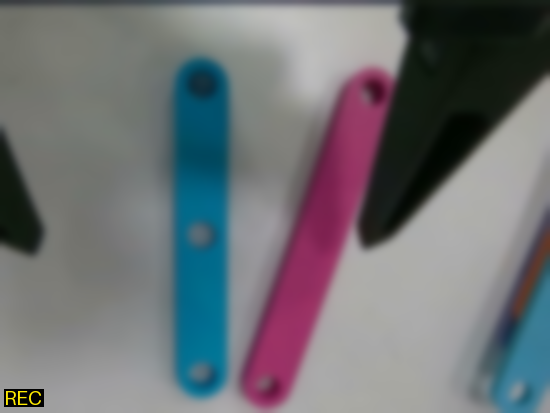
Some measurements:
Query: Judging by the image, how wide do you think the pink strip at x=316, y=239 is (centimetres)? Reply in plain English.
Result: The real-world width of the pink strip at x=316, y=239 is close to 2.0 centimetres.
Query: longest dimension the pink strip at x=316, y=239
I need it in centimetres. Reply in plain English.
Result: The true length of the pink strip at x=316, y=239, not its pixel size, is 12.7 centimetres.
